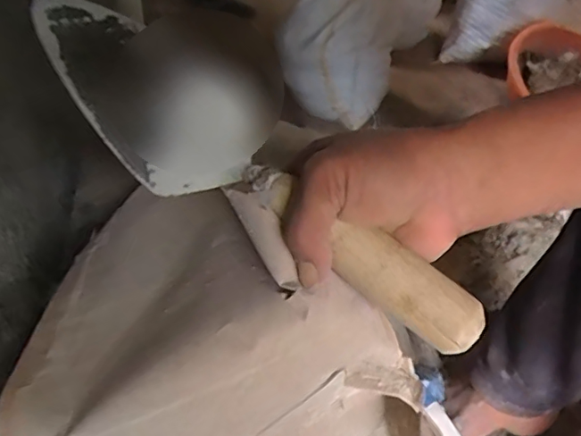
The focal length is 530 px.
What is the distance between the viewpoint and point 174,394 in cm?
26.2

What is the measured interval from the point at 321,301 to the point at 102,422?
0.122m

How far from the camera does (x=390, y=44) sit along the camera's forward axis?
1150 millimetres

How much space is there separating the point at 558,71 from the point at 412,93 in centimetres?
34.2

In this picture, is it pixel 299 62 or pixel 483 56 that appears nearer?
pixel 299 62

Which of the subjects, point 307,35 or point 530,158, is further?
point 307,35

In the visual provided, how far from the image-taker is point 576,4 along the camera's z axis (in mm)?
1752

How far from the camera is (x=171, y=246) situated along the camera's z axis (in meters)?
0.383

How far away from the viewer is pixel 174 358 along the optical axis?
27.3cm

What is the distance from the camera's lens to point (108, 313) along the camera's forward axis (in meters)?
0.336

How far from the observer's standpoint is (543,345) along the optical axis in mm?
583

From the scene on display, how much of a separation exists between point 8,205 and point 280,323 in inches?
13.40

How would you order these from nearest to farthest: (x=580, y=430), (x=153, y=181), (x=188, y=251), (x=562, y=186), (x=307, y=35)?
(x=562, y=186), (x=153, y=181), (x=188, y=251), (x=580, y=430), (x=307, y=35)

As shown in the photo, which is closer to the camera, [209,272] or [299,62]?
[209,272]

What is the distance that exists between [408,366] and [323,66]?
2.835 ft

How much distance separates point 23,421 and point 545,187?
0.958 feet

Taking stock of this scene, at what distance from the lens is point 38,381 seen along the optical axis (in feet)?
0.946

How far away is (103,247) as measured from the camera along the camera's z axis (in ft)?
1.347

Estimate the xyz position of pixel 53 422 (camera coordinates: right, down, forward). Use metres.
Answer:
(-0.118, 0.101, 0.266)

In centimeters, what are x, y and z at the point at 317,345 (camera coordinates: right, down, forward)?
(1.4, 6.7, 27.7)

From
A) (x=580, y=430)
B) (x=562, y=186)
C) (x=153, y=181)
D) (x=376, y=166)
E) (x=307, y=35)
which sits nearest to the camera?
(x=376, y=166)

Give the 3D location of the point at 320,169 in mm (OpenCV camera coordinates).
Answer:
(15, -24, 254)

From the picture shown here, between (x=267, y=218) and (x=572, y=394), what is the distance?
50.2 cm
